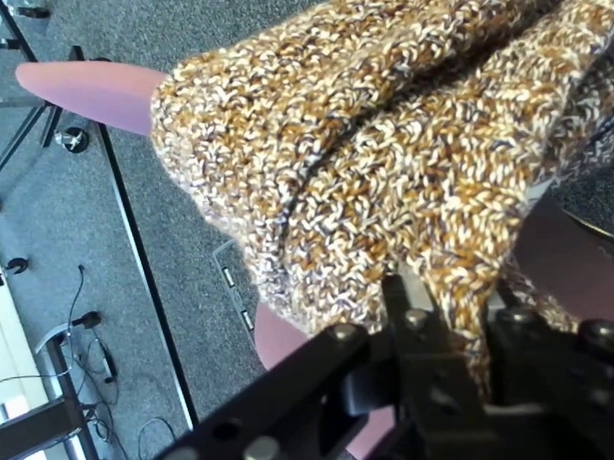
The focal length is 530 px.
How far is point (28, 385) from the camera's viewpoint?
339.7 centimetres

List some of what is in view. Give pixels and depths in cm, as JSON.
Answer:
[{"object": "sweater", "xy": [379, 147], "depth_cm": 18.0}]

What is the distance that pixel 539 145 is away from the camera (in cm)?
15.7

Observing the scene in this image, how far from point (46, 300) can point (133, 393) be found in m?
0.83

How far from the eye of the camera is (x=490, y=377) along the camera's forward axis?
12.7cm

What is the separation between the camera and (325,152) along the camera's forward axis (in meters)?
0.18

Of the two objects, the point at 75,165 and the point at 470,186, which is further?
the point at 75,165

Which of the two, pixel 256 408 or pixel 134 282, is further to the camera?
pixel 134 282

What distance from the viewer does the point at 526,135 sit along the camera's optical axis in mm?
157

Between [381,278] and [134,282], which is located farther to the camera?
[134,282]

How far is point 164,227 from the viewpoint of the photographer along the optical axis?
1842mm

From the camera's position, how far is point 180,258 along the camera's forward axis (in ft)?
5.97

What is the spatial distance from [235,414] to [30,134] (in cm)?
270.5

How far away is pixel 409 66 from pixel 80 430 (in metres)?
3.06

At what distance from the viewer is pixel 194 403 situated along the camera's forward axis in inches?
78.24

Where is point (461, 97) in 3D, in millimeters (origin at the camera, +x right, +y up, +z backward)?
(53, 45, -177)

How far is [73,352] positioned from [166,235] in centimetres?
125.5

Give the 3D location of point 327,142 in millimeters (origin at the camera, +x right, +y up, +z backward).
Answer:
(7, 30, -182)
